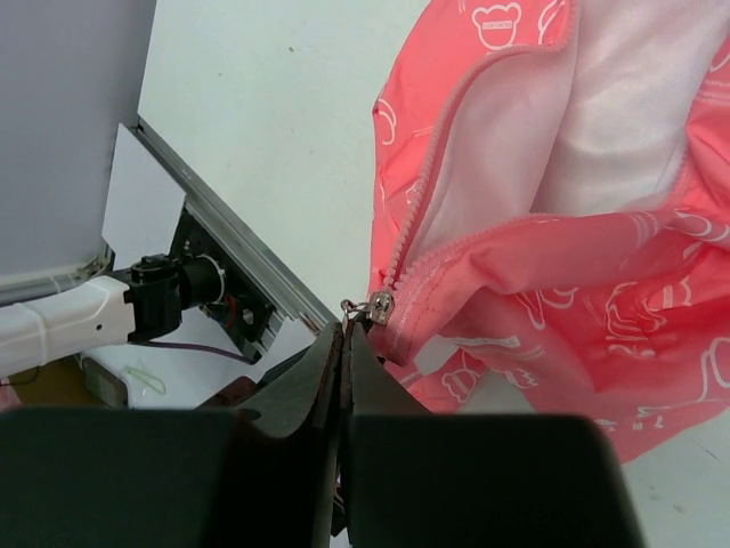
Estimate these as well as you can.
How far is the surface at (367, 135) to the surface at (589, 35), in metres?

0.198 metres.

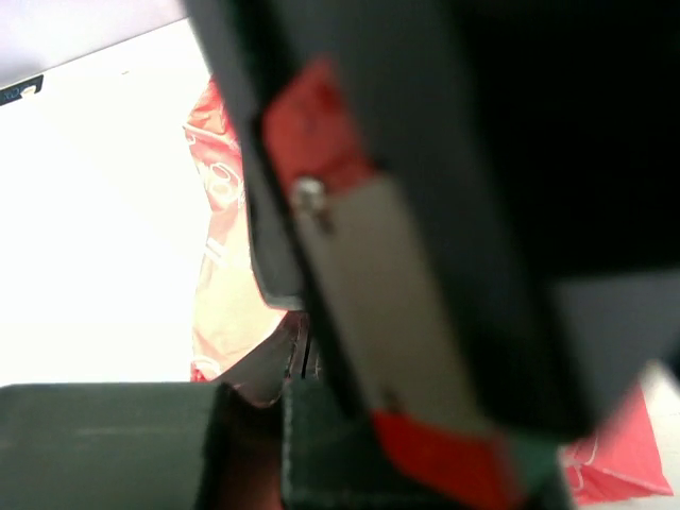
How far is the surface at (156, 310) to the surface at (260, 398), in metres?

0.397 metres.

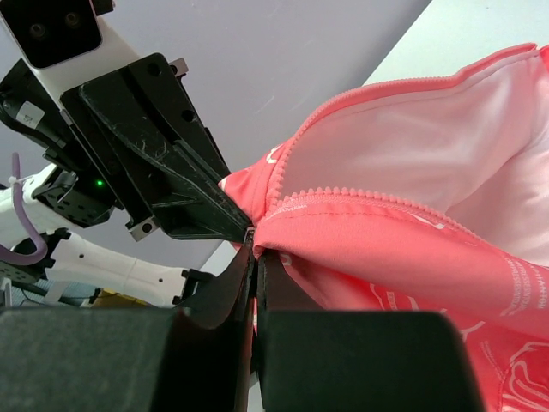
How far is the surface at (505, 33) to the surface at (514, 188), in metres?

0.302 metres.

